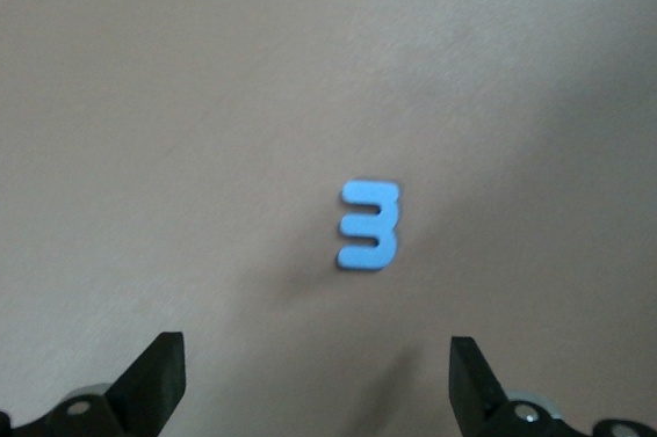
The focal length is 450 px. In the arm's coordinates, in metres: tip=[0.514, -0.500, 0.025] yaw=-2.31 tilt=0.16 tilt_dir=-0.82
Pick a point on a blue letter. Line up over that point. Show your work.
Blue letter: at (367, 194)
Where the gripper would land: (321, 335)
Gap right in the picture ≈ 0.020 m
Gap up in the picture ≈ 0.061 m
Picture right, in the arm's axes = (cos(yaw), sin(yaw)) = (cos(-2.31), sin(-2.31)) = (-0.674, -0.739)
Picture up, in the arm's axes = (-sin(yaw), cos(yaw)) = (0.739, -0.674)
Move = gap right * picture right + gap up * picture up = 0.020 * (-0.674, -0.739) + 0.061 * (0.739, -0.674) = (0.032, -0.056) m
New position = tip + move = (0.514, -0.500) + (0.032, -0.056) = (0.546, -0.556) m
Length of the move = sqrt(0.032^2 + (-0.056)^2) = 0.064 m
Already lined up (within 0.02 m)? 0.064 >= 0.02, so no
